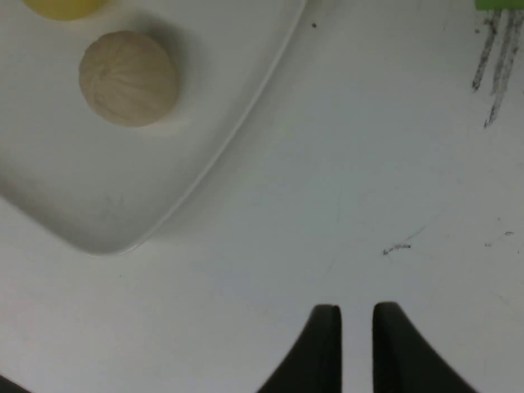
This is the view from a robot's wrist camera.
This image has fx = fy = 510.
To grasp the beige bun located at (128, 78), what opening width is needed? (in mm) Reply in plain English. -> The width across the beige bun located at (128, 78) works out to 51 mm.
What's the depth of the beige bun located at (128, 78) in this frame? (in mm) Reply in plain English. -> The beige bun located at (128, 78) has a depth from the camera of 272 mm.
